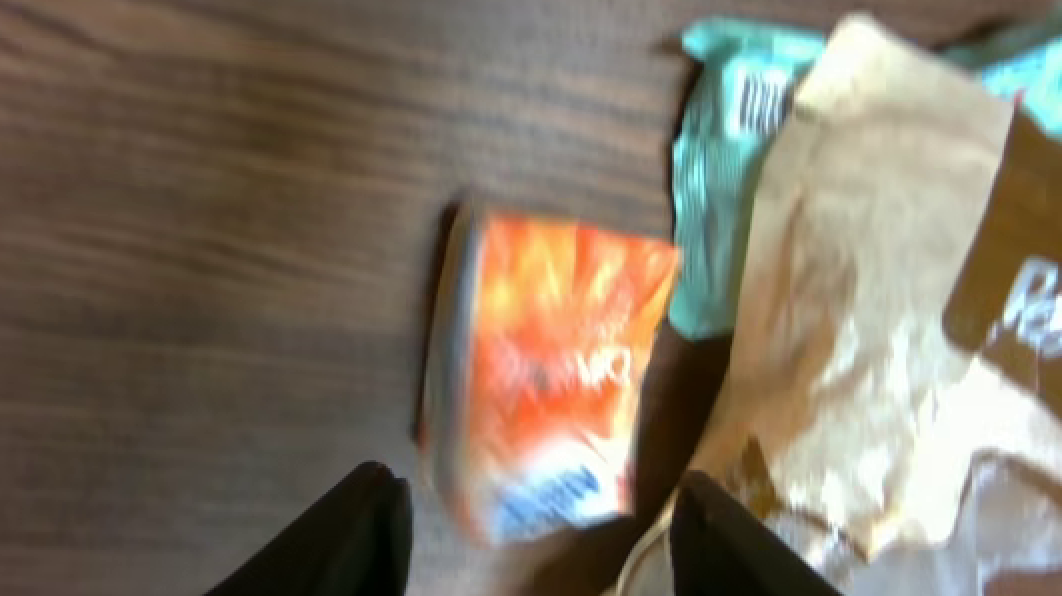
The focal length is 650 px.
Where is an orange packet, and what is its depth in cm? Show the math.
Pixel: (555, 291)
Endpoints: (507, 540), (569, 220)
Size in pixels = √((569 − 507)² + (540 − 220)²) = 326 px
Actual size ≈ 7.8 cm
Distance from the camera = focal length × actual size ÷ size in pixels = 650 × 7.8 ÷ 326 = 15.6 cm
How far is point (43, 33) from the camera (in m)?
0.14
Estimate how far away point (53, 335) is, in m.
0.15
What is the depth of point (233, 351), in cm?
16.0
